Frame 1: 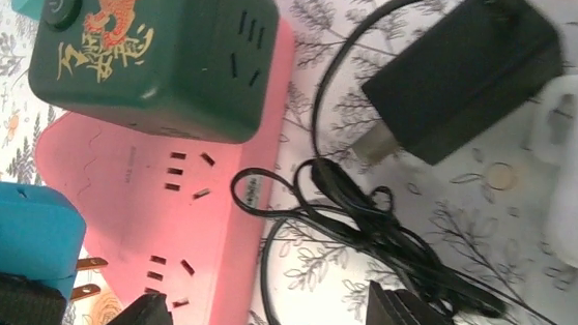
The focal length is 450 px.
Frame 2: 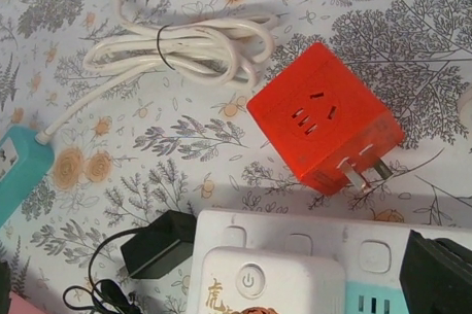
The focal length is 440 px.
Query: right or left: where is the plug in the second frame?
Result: right
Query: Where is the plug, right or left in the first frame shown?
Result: right
